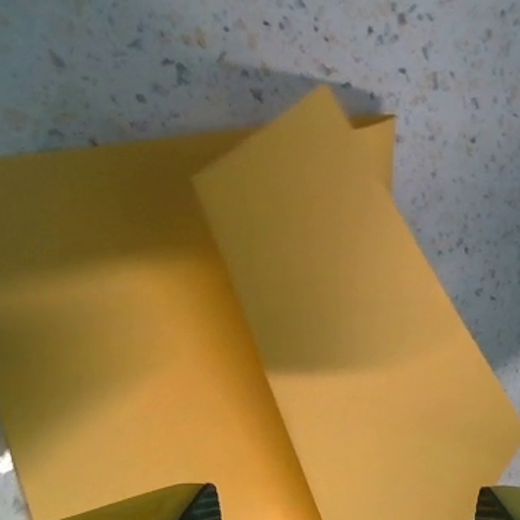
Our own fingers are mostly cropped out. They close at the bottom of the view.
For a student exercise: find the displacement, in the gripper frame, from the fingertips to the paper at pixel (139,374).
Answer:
0.041 metres to the left; 0.010 metres up; 0.024 metres forward
